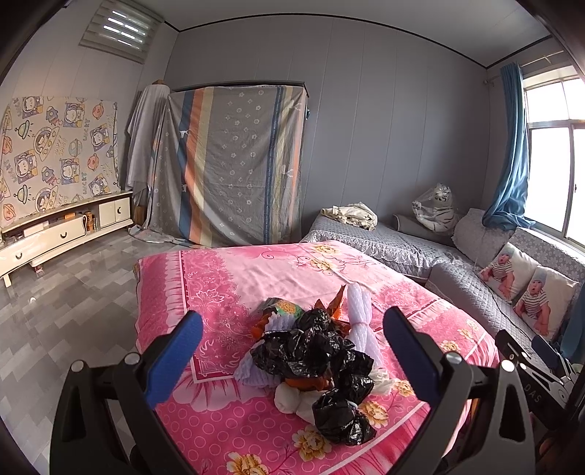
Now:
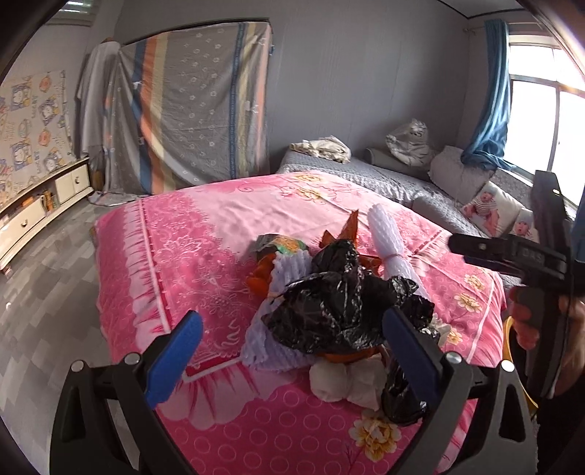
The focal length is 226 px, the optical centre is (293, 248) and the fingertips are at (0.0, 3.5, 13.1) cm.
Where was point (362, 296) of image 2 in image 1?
[311, 346]
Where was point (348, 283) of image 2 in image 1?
[301, 336]
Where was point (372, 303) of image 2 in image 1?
[318, 352]
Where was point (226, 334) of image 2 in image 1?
[229, 360]
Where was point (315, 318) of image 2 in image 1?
[275, 352]
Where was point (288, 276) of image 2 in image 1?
[274, 329]
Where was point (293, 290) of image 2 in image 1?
[269, 336]
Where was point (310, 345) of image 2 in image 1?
[271, 368]
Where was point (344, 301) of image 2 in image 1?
[295, 346]
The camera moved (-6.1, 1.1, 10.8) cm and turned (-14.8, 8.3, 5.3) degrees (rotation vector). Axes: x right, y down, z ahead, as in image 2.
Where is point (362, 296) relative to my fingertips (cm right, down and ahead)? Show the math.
Match in image 1: (311, 346)
Lens distortion: small
With the camera's turn undone = (311, 346) rotated by (14.8, -8.3, -5.3) degrees = (284, 282)
Parallax in x = 284 - 362 = -78 px
Pixels from centre = 284 - 293 = -9 px
Depth = (focal length · move right - pixels from centre · move ahead) / parallax = (226 · (-6.1) - (-9) · 10.8) / (-78) = (-1378.6 - (-97.2)) / (-78) = -1281.4 / (-78) = 16.4 cm
Right of the camera ≈ 5.3 cm
Down from the camera ≈ 3.7 cm
Offset = (right, down, depth) - fingertips = (5.3, 3.7, 16.4) - (0.0, 3.5, 13.1) = (5.3, 0.2, 3.3) cm
Between the fingers? no
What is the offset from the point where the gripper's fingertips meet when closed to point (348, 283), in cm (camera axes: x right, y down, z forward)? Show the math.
Match in image 1: (301, 336)
Lens distortion: small
With the camera's turn undone = (301, 336) rotated by (14.8, -8.3, -5.3) degrees = (274, 274)
Parallax in x = 274 - 348 = -74 px
Pixels from centre = 274 - 293 = -19 px
Depth = (focal length · move right - pixels from centre · move ahead) / parallax = (226 · (-6.1) - (-19) · 10.8) / (-74) = (-1378.6 - (-205.2)) / (-74) = -1173.4 / (-74) = 15.9 cm
Right of the camera = (x - centre x) · depth / focal length = (348 - 293) · 15.9 / 226 = 3.9 cm
Down from the camera = (y - centre y) · depth / focal length = (283 - 248) · 15.9 / 226 = 2.5 cm
Offset = (right, down, depth) - fingertips = (3.9, 2.5, 15.9) - (0.0, 3.5, 13.1) = (3.9, -1.0, 2.8) cm
Between the fingers? no
